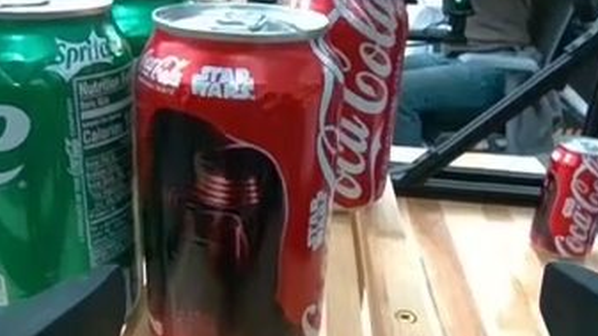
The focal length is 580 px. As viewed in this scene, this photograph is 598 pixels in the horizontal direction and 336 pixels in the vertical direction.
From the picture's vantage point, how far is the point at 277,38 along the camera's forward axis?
0.508ft

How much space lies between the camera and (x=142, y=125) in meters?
0.166

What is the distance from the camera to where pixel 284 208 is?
0.167 metres

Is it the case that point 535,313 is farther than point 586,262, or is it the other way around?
point 586,262

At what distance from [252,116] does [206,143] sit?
15 mm

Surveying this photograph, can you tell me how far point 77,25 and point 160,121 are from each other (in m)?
0.040

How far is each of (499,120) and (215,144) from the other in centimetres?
62.9

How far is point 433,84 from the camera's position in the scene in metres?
1.807

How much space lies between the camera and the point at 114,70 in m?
0.176

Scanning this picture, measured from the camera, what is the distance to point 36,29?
0.531 feet

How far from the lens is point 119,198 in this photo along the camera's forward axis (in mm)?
192

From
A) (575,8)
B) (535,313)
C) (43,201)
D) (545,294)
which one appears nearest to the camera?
(545,294)

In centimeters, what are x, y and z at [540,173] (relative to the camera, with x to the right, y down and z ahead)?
(34.5, 0.8, 82.9)

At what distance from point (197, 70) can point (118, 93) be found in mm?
40

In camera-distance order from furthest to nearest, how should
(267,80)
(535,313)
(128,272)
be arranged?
(535,313) → (128,272) → (267,80)

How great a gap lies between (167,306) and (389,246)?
148 mm

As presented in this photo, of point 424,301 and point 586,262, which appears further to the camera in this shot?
point 586,262

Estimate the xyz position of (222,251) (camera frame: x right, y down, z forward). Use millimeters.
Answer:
(-22, 24, 167)

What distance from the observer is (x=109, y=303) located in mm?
99

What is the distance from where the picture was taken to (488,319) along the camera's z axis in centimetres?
52.6

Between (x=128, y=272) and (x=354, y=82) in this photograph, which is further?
(x=354, y=82)

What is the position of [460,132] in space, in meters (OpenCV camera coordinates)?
(0.205, -0.045, 0.739)
